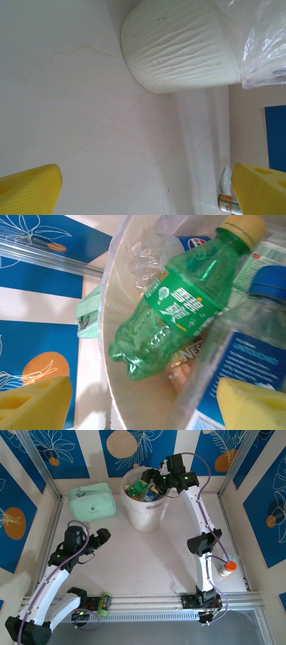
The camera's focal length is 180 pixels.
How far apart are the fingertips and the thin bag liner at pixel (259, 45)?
about 188 millimetres
